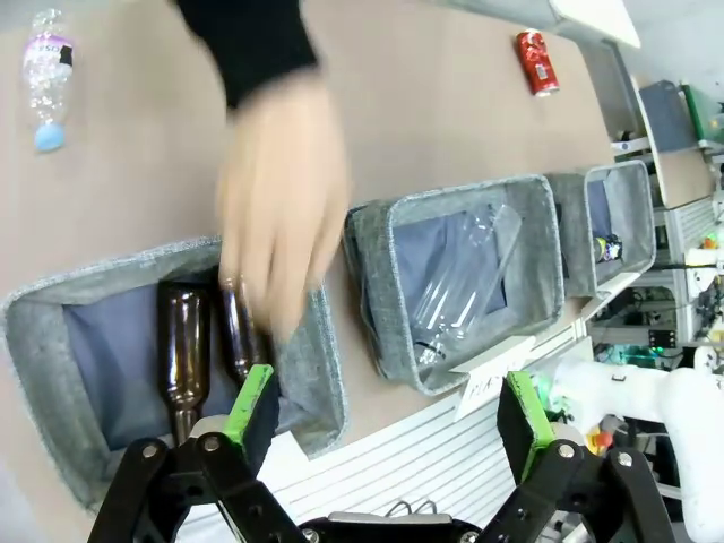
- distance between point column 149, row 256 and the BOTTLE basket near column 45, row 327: 15.2 centimetres
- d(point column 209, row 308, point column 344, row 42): 38.9 centimetres
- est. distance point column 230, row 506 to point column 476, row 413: 76.2 centimetres
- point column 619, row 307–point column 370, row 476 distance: 203.7 centimetres
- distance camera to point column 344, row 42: 49.7 centimetres
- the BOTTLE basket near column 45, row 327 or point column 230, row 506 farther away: The BOTTLE basket near column 45, row 327
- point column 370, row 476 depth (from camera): 65.1 centimetres
